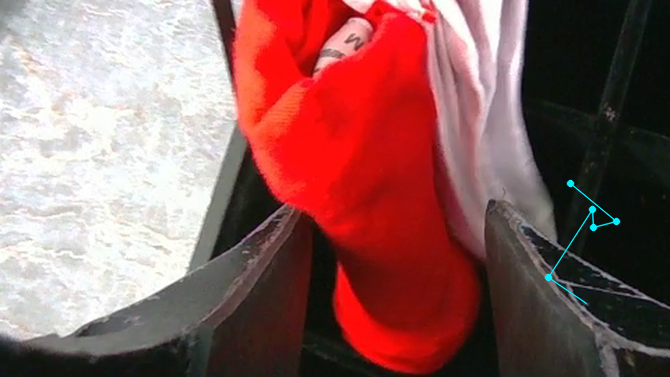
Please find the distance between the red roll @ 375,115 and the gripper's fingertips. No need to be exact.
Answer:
41 mm.
